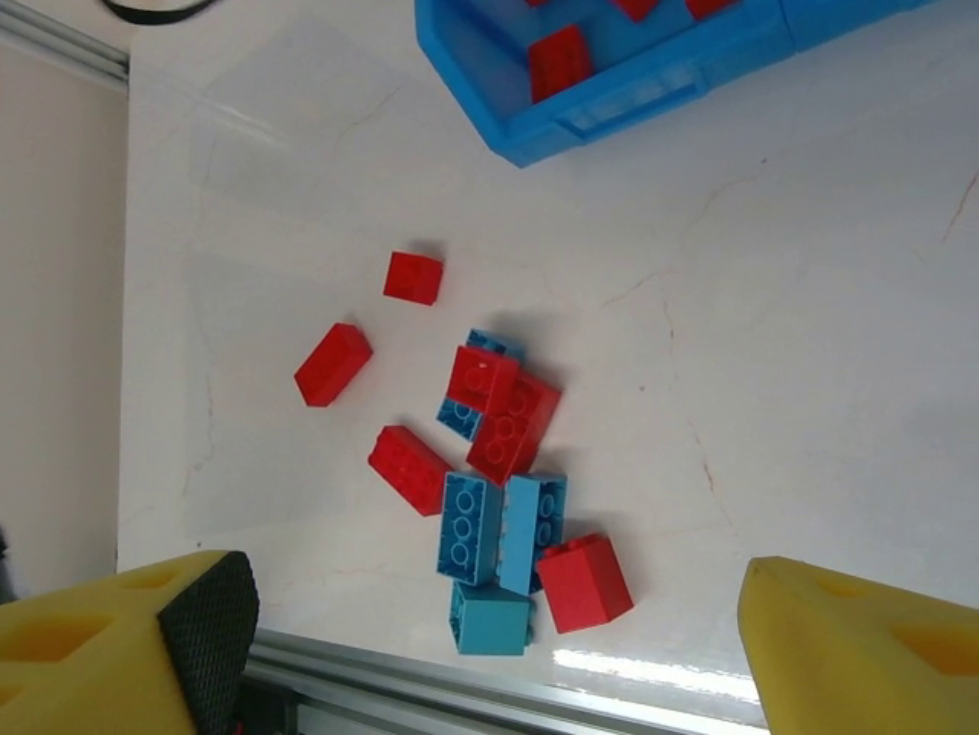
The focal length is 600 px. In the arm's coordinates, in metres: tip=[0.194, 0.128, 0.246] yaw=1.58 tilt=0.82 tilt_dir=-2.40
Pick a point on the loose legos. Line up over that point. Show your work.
Loose legos: pixel (490, 461)
Where the gripper would land: (782, 486)
Offset right in the image ~ -0.155 m
Offset up in the image ~ 0.007 m
Image right, in the arm's axes = (cos(yaw), sin(yaw)) = (cos(1.58), sin(1.58)) = (-0.009, 1.000)
Image up, in the arm's axes = (-sin(yaw), cos(yaw)) = (-1.000, -0.009)
Move = offset right * image right + offset up * image up = -0.155 * (-0.009, 1.000) + 0.007 * (-1.000, -0.009) = (-0.006, -0.155) m
New position = tip + move = (0.194, 0.128) + (-0.006, -0.155) = (0.188, -0.027) m
Distance to move = sqrt((-0.006)**2 + (-0.155)**2) = 0.155 m
Lined up already (within 0.02 m)? 0.155 >= 0.02, so no
